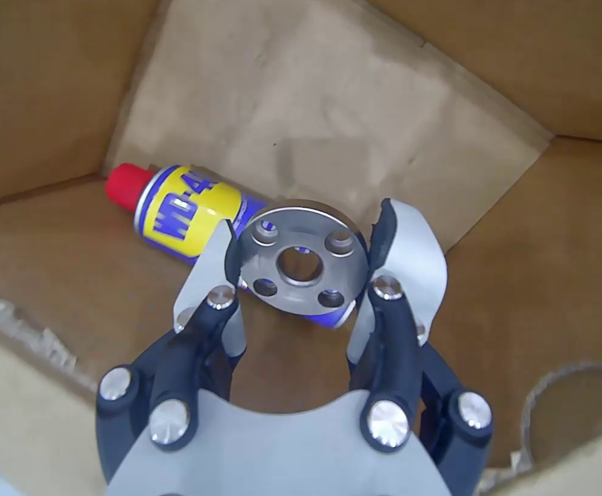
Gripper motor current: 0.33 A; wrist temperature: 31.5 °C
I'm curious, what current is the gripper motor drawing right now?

0.33 A

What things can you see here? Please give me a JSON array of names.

["robot gripper", "round metal flange", "WD-40 can", "cardboard box"]

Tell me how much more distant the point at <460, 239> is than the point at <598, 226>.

Estimated 9.8 cm.

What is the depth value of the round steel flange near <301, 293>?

About 12.8 cm from the camera.

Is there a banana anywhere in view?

No, there isn't.

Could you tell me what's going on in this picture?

A two-fingered robot gripper is holding a round metal part with a hole in its center and smaller holes around it. Below it, a blue and yellow WD-40 can with a red cap lies in an open cardboard box.

